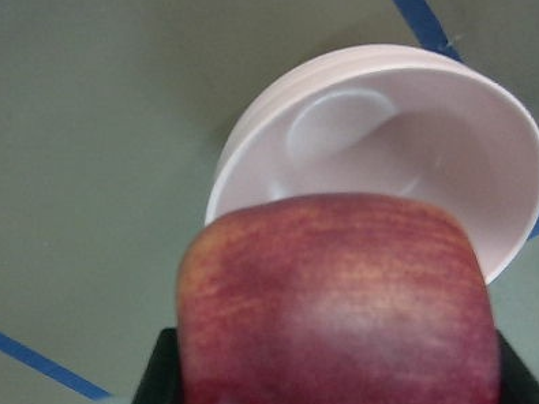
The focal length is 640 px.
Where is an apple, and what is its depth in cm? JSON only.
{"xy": [336, 332], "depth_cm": 11.1}
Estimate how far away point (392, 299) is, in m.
0.113
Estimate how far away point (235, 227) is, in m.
0.130
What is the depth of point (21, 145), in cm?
24.3
